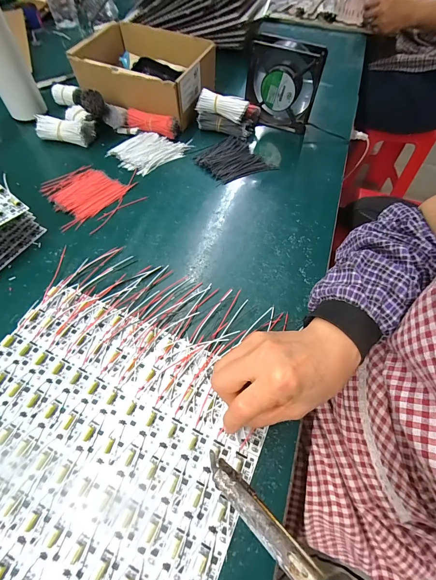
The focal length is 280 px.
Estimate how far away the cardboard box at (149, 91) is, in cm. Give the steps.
Endpoints: (81, 41), (214, 89)
Real span ≈ 28.1 cm
Span in pixels = √((214 − 81)² + (89 − 41)²) = 141 px
Distance from the camera = focal length × real span ÷ span in pixels = 280 × 28.1 ÷ 141 = 55.8 cm
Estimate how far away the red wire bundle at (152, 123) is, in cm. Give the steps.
Endpoints: (126, 115), (178, 130)
Real span ≈ 9.8 cm
Span in pixels = √((178 − 126)² + (130 − 115)²) = 54 px
Distance from the camera = focal length × real span ÷ span in pixels = 280 × 9.8 ÷ 54 = 50.8 cm
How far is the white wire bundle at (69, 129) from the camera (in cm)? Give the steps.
Endpoints: (35, 127), (96, 136)
Real span ≈ 10.9 cm
Span in pixels = √((96 − 35)² + (136 − 127)²) = 62 px
Distance from the camera = focal length × real span ÷ span in pixels = 280 × 10.9 ÷ 62 = 49.2 cm
